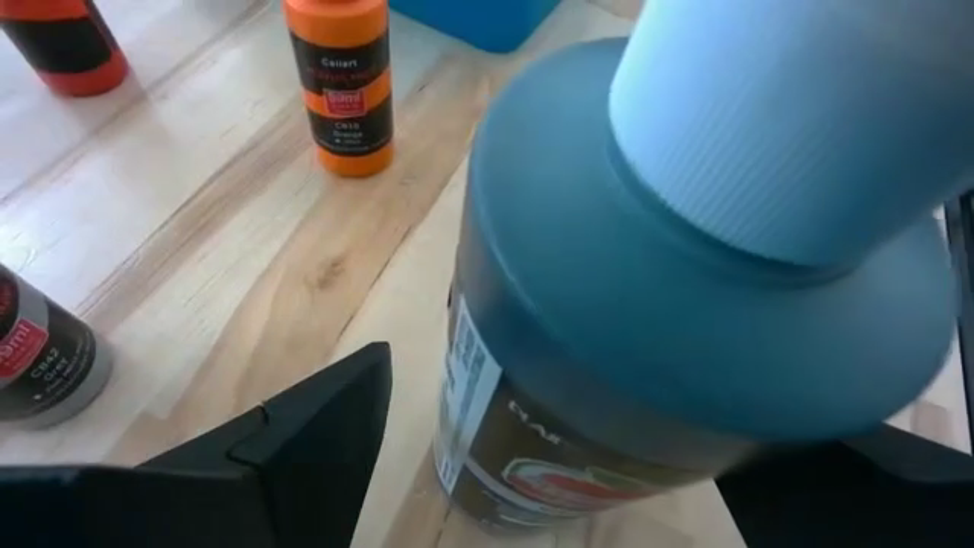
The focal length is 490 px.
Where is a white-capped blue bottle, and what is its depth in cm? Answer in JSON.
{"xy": [705, 294], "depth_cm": 5.3}
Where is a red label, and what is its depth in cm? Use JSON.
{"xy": [22, 344], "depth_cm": 12.4}
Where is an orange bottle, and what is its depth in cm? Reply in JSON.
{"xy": [340, 28], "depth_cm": 15.4}
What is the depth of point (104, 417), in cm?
15.2
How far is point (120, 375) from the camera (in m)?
0.159
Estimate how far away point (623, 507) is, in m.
0.158
